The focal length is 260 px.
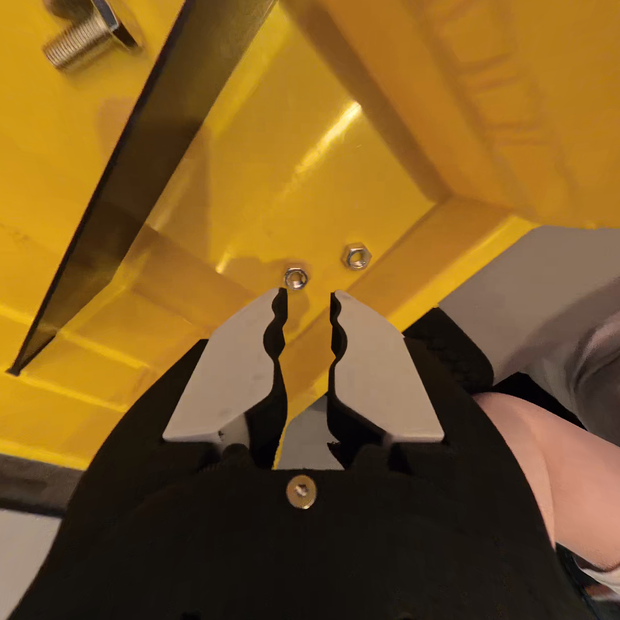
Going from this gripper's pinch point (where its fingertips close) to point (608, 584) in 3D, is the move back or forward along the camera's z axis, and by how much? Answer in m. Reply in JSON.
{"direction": "forward", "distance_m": 0.054}

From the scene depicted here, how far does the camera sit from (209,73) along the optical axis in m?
0.097

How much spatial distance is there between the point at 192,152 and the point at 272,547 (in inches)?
6.42

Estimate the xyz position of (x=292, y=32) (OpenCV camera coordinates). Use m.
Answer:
(-0.008, -0.125, 0.117)

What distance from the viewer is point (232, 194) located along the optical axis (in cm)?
15.0

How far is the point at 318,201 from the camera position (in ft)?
0.516

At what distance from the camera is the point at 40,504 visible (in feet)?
5.480

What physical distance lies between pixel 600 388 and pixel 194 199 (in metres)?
0.472

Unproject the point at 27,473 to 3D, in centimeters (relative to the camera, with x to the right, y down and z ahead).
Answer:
(-160.0, 92.8, 147.5)

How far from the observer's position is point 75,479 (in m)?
1.559

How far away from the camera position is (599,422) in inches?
12.40

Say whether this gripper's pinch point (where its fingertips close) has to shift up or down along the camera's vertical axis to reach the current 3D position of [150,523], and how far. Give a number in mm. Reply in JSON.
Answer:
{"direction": "down", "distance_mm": 47}

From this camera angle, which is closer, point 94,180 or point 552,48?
point 552,48

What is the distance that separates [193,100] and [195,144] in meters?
0.040

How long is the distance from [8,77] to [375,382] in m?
0.198

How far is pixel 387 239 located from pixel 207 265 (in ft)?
0.399

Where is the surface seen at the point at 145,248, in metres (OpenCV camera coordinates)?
(-0.101, -0.038, 0.160)

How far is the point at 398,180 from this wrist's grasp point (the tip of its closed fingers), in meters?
0.088

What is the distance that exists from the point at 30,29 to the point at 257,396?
175 mm

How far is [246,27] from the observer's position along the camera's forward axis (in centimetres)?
10.0

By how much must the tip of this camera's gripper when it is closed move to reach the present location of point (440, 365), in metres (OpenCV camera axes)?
(0.042, 0.027, -0.061)

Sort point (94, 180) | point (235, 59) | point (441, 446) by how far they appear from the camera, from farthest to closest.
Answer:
point (94, 180) → point (235, 59) → point (441, 446)

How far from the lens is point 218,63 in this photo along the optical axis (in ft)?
0.323

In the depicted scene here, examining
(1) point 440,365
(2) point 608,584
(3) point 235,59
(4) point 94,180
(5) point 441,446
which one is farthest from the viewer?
(2) point 608,584

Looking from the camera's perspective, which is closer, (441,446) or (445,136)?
(441,446)

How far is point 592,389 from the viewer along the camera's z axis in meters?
0.322

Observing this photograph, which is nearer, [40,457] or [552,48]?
[552,48]
